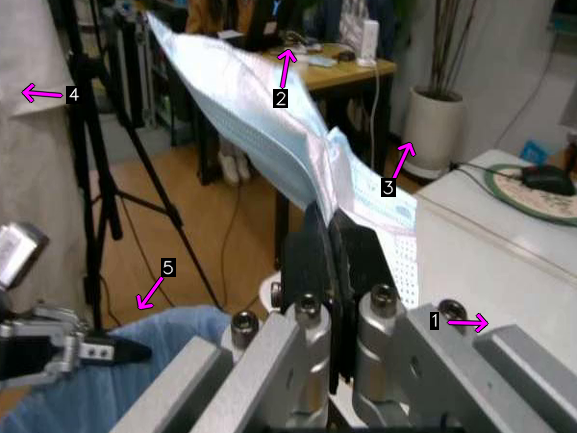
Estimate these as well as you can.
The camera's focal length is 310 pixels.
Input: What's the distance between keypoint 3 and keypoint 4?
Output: 2.31 meters.
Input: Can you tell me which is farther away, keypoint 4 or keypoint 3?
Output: Keypoint 3.
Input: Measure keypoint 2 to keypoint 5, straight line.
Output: 1.22 meters.
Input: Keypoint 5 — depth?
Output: 1.42 meters.
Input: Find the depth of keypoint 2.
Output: 1.69 meters.
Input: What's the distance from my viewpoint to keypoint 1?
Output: 0.43 meters.
